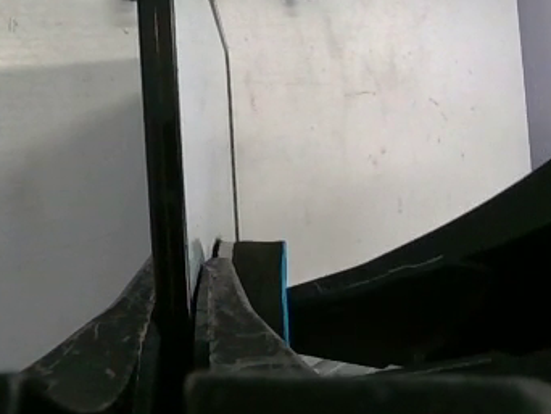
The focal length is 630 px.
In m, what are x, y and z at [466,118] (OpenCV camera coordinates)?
(0.192, -0.090, 0.661)

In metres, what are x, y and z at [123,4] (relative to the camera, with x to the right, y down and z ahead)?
(-0.083, -0.110, 0.336)

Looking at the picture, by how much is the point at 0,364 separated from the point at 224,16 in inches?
9.58

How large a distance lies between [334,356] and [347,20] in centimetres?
35.8

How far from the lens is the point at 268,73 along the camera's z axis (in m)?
0.427

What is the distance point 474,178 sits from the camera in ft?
2.211

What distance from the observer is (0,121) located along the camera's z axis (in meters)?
0.283

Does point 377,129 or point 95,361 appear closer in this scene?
point 95,361

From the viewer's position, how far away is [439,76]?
61.7cm

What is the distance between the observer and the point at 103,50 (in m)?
0.327

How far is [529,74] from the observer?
0.820 meters

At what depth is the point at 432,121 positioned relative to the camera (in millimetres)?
606

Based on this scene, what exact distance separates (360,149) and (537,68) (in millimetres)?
414

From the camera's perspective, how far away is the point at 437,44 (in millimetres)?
615

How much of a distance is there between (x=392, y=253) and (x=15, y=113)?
0.644 ft

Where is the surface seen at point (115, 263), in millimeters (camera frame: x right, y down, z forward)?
(-86, 30, 332)

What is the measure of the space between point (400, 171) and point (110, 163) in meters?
0.302

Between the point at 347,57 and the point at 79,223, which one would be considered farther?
the point at 347,57

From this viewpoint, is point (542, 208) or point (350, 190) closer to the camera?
point (542, 208)

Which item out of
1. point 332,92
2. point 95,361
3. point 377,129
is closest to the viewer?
point 95,361

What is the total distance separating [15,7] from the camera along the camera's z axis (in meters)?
0.288

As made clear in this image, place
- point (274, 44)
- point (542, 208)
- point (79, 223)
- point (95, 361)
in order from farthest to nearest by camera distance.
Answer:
point (274, 44) → point (79, 223) → point (542, 208) → point (95, 361)

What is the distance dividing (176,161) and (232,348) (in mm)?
29
